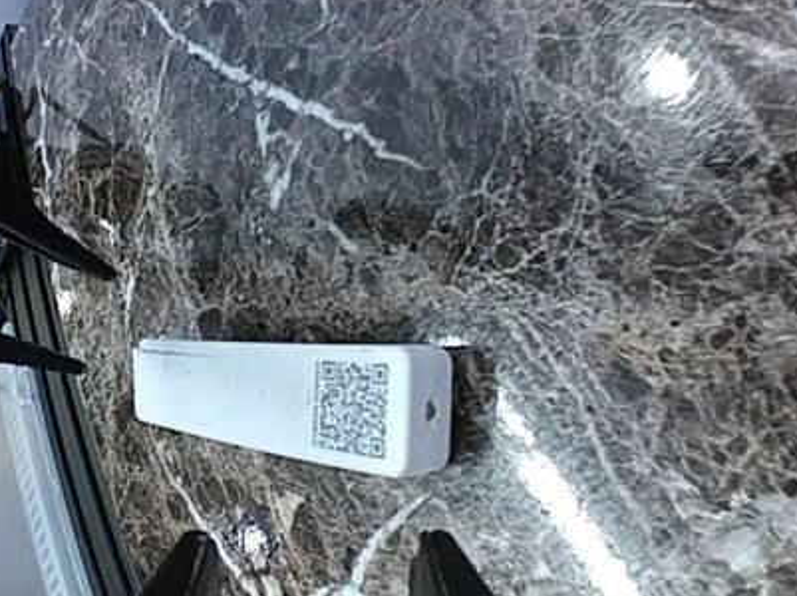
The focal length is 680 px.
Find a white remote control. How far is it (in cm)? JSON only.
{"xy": [348, 408], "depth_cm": 18.1}
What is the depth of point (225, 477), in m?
0.253
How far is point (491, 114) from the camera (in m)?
0.188
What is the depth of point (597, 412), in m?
0.149
